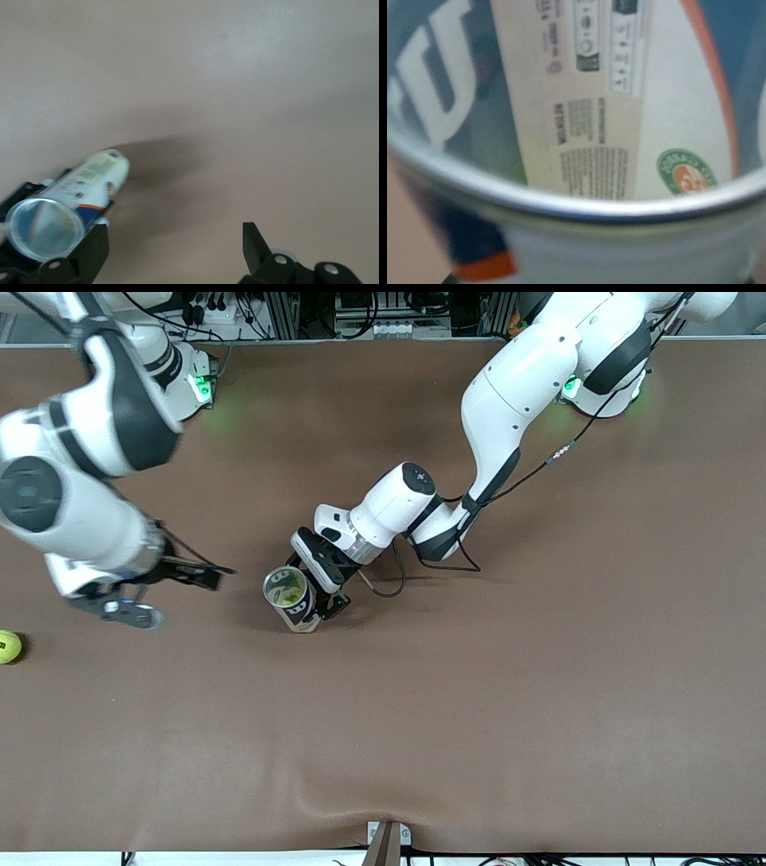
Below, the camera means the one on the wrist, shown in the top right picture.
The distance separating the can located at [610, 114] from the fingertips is 6.0cm.
